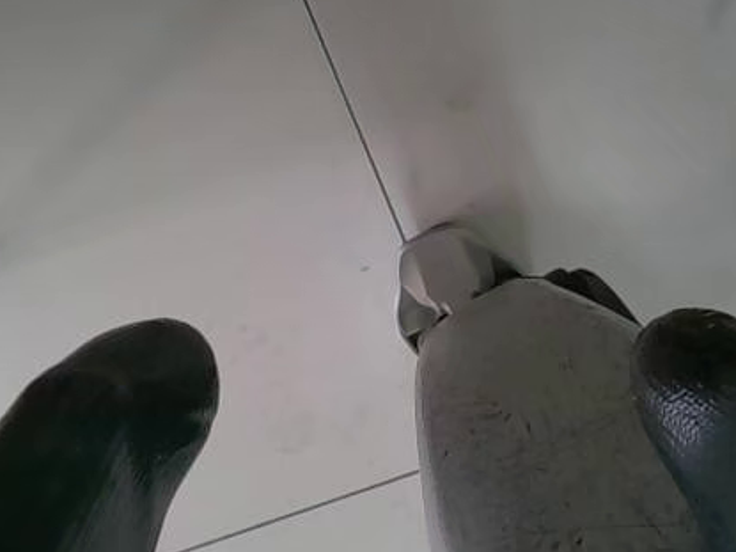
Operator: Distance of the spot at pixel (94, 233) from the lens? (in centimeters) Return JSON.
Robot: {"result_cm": 62.0}
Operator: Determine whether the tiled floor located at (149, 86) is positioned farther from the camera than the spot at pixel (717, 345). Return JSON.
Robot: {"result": true}
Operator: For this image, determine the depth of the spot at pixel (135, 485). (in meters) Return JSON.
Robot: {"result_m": 0.075}
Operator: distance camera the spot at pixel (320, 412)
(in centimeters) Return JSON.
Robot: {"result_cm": 64.3}
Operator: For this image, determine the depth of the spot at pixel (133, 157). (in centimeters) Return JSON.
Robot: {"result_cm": 61.0}
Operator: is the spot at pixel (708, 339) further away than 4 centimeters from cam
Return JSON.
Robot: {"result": true}
